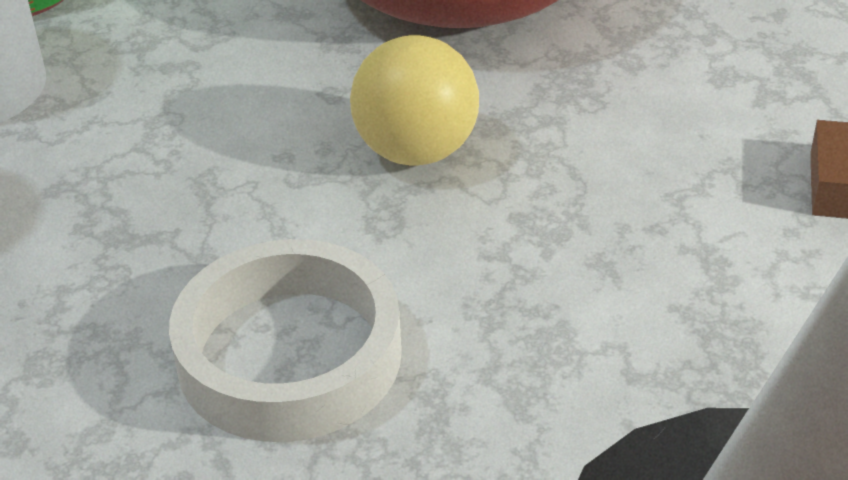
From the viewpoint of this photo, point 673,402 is 23 inches away.
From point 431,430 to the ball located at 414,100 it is 6 inches.
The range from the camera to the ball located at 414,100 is 26 inches.
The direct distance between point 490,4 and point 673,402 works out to 10 inches.
